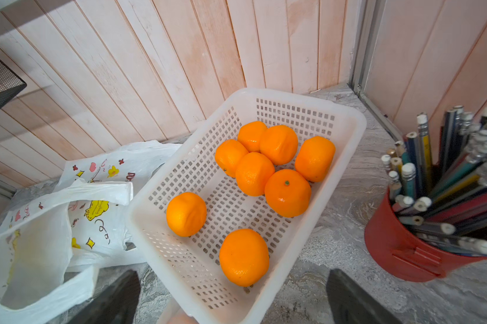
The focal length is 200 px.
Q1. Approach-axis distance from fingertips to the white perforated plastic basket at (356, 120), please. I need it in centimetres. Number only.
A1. 23.5

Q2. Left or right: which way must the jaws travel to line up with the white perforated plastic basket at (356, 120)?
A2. right

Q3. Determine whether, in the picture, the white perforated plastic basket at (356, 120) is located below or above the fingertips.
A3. above

